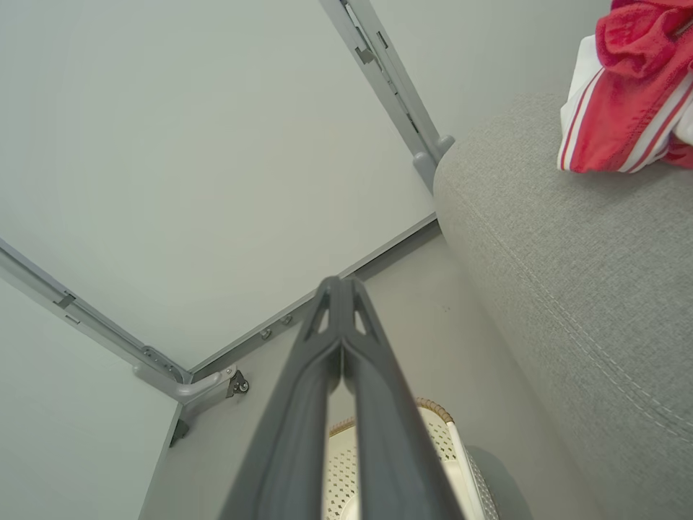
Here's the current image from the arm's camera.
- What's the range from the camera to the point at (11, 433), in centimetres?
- approximately 63.1 cm
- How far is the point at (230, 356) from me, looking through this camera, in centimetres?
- approximately 113.8 cm
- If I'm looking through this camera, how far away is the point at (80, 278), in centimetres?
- approximately 91.1 cm
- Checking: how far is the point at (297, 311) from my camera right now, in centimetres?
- approximately 112.0 cm
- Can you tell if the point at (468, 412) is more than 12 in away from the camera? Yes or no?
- yes
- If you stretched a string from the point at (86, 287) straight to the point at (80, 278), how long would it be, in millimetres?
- approximately 29 mm
